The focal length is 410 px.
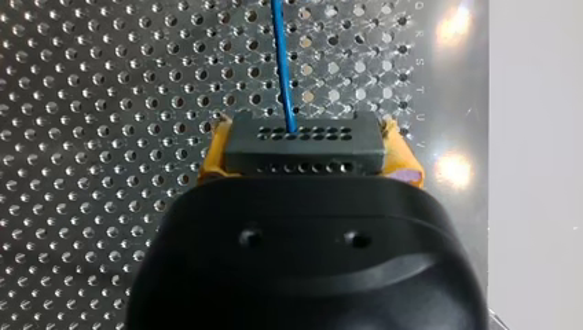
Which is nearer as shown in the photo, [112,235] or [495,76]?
[495,76]

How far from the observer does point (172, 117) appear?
31.8 cm

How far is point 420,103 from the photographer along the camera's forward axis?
307mm

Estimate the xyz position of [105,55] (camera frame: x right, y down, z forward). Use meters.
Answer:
(-0.142, -0.087, 0.317)

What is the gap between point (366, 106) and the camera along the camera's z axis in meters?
0.309

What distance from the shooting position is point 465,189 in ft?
1.019

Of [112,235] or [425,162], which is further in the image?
[112,235]

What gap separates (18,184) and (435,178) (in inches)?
12.91

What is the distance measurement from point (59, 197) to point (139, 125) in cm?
8.8

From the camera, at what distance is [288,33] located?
0.307 meters

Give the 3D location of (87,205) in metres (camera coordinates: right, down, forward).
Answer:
(-0.163, 0.029, 0.331)

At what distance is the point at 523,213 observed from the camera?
321mm

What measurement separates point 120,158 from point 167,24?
110 mm

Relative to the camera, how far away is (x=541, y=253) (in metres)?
0.325

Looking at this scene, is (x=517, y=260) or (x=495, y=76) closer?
(x=495, y=76)

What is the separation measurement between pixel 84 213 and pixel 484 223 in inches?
12.27

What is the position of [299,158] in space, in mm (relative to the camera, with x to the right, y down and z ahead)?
(2, -3, 119)

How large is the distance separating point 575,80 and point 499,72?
0.056 m

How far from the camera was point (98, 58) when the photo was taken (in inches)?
12.50

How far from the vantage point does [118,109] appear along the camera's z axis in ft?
1.050

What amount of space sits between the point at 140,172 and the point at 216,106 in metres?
0.080
